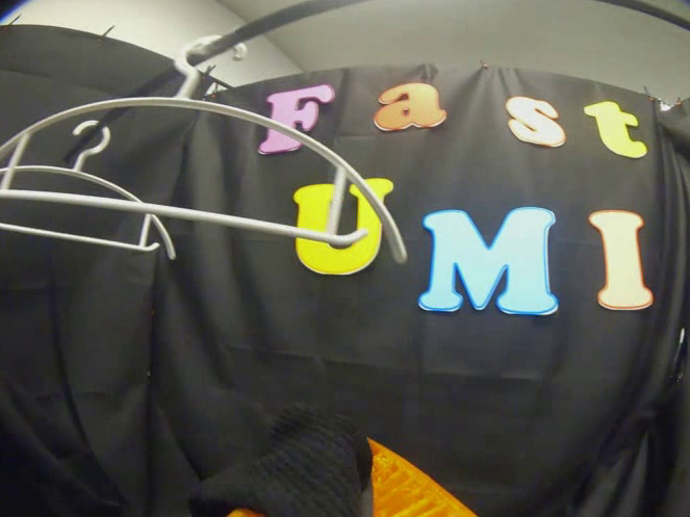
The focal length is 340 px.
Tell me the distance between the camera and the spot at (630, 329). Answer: 23.5 inches
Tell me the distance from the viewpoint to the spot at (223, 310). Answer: 38.7 inches
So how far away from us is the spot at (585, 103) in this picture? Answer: 30.8 inches
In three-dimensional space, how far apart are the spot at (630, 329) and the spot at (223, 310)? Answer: 46.0 inches
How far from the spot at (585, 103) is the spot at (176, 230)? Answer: 58.5 inches
